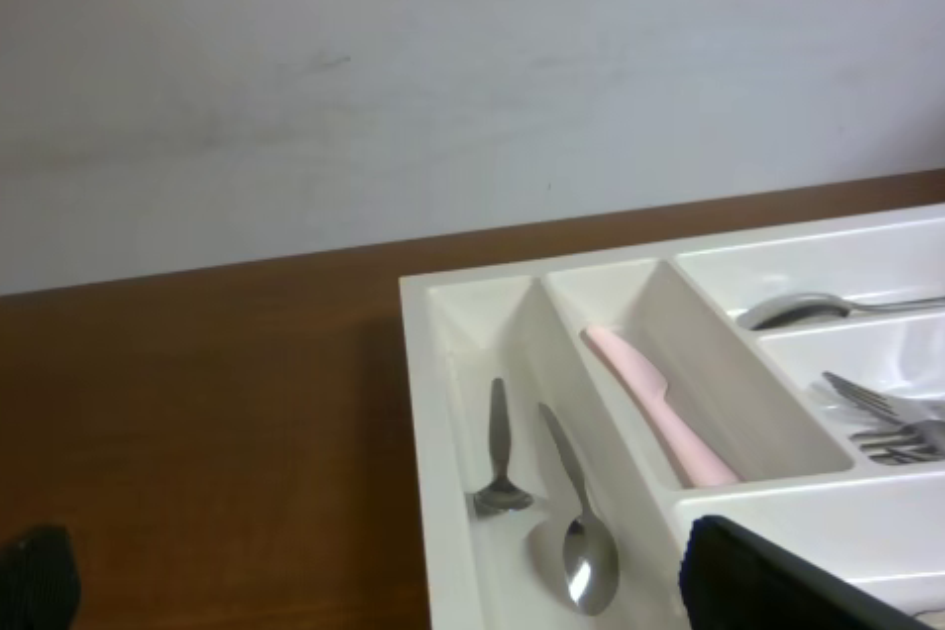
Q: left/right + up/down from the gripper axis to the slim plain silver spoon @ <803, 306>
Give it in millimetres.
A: It's 269 millimetres to the right and 96 millimetres down in the gripper's frame.
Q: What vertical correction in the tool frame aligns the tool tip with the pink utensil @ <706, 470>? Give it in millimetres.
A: For the arm to point straight at the pink utensil @ <706, 470>, its up/down shift in the gripper frame is 122 millimetres down.
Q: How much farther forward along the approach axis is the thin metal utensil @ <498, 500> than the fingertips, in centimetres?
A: Looks like 17.3 centimetres.
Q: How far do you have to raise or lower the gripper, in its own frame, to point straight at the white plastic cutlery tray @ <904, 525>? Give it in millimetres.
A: Shift 106 millimetres down.
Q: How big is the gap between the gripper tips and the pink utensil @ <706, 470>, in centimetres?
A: My estimate: 26.1 centimetres.
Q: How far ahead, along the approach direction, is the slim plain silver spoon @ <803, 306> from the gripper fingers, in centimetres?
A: 30.4 centimetres along the approach axis.
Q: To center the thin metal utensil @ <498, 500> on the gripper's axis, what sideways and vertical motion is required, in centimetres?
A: The alignment correction needed for the thin metal utensil @ <498, 500> in the gripper's frame is 5.6 centimetres to the right and 14.1 centimetres down.
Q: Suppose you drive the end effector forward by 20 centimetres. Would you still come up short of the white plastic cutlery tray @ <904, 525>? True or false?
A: false
